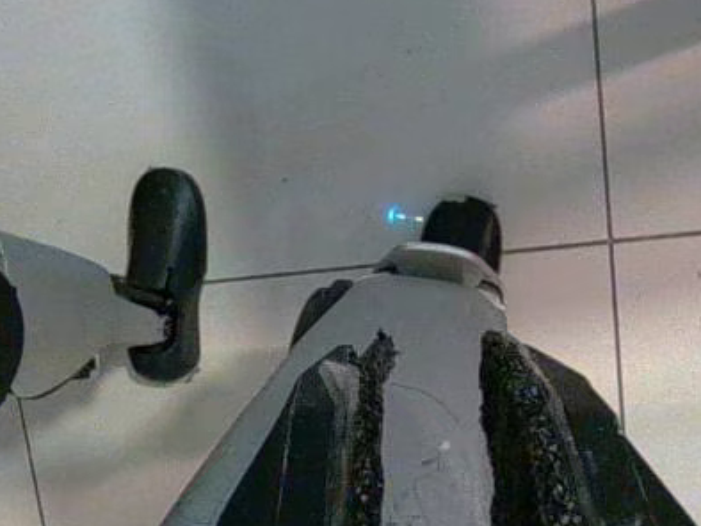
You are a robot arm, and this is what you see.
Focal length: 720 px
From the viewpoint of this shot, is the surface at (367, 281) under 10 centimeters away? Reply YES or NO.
NO
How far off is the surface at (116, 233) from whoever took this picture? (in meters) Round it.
0.65 meters
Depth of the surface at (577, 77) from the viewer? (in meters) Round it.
0.57 meters
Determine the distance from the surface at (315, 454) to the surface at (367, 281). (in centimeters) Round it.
19 centimeters
